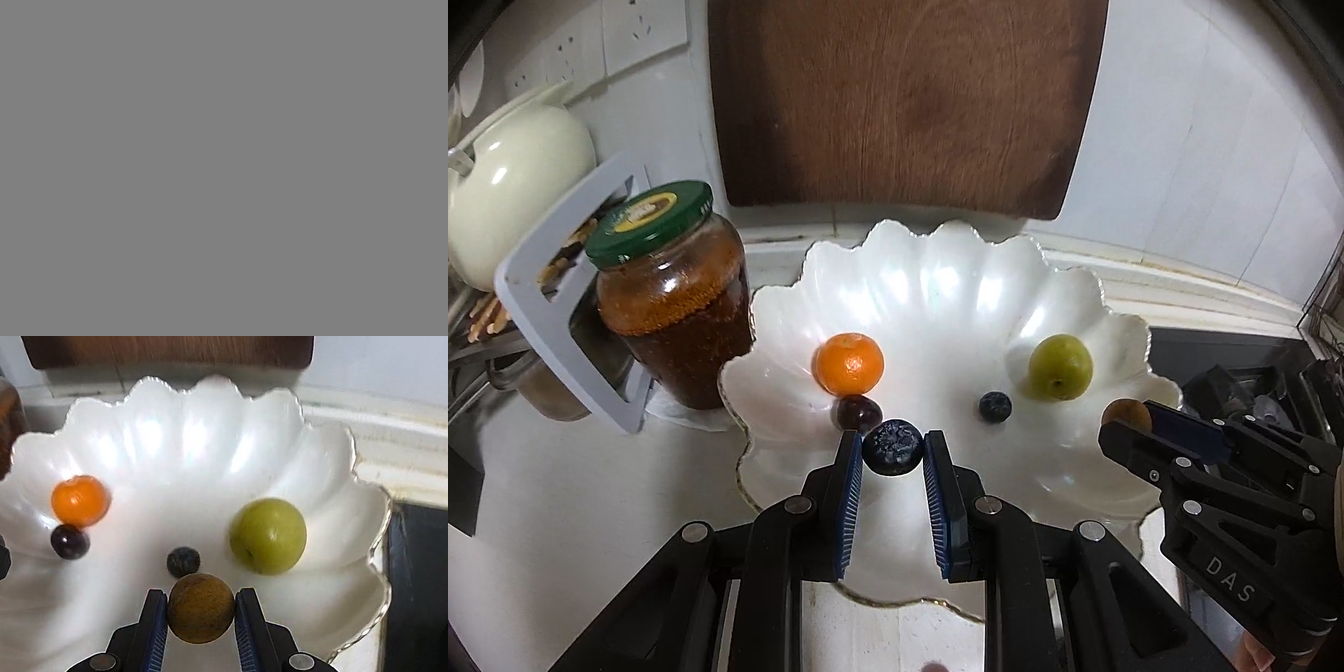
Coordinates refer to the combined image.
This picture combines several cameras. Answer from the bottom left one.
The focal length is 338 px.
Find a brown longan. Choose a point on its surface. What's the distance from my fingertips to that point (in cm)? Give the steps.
Where the fingertips would meet: at (203, 600), depth ≈ 12.9 cm
Brown longan: at (200, 608), depth ≈ 11.1 cm
Ahead = object depth − fingertip depth = 11.1 − 12.9 = -1.8 cm
Right of the fingertips ≈ -0.1 cm
Down from the fingertips ≈ -0.2 cm
Distance = √(ahead² + right² + down²) = √((-1.8)² + (-0.1)² + (-0.2)²) = 1.8 cm
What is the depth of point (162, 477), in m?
0.287
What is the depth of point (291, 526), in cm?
19.0
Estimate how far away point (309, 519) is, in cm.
22.4
